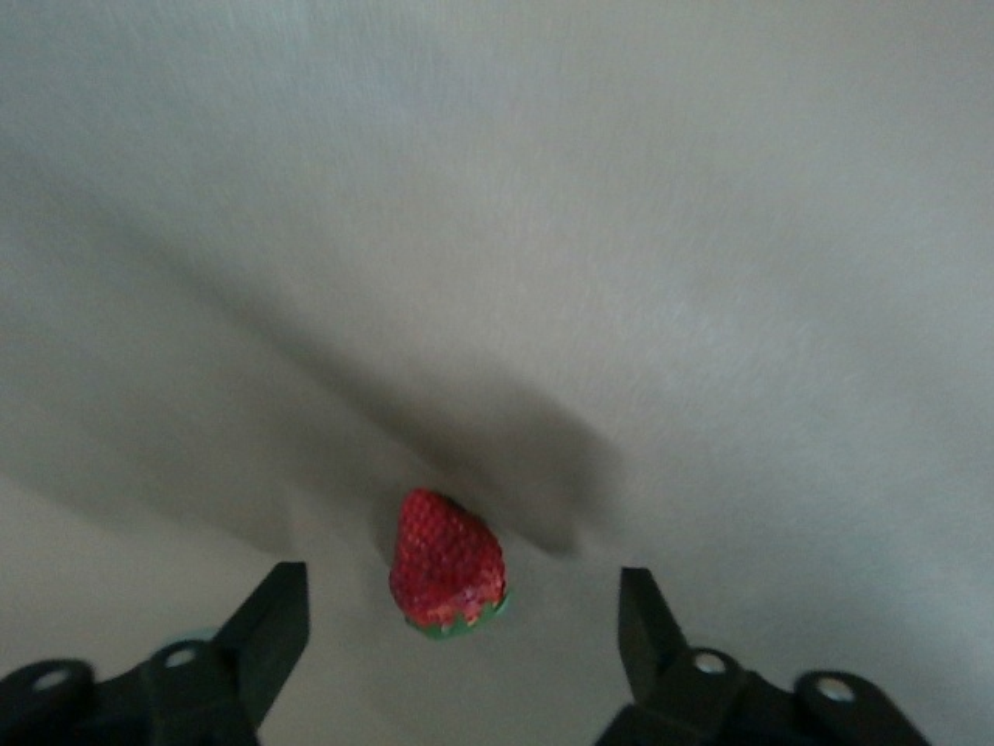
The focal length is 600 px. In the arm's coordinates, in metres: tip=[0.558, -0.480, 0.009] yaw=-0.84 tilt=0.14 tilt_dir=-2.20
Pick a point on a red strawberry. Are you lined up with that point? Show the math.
Red strawberry: at (446, 574)
Where the gripper would land: (464, 607)
Offset right in the picture ≈ -0.004 m
Offset up in the picture ≈ 0.014 m
Picture right, in the arm's axes = (cos(yaw), sin(yaw)) = (cos(-0.84), sin(-0.84)) = (0.667, -0.745)
Picture up, in the arm's axes = (-sin(yaw), cos(yaw)) = (0.745, 0.667)
Move = offset right × picture right + offset up × picture up = -0.004 × (0.667, -0.745) + 0.014 × (0.745, 0.667) = (0.008, 0.012) m
Goal = tip + move = (0.558, -0.480) + (0.008, 0.012) = (0.566, -0.468) m
Length of the move = √(0.008² + 0.012²) = 0.014 m
Lined up (within 0.02 m)? 0.014 < 0.02, so yes
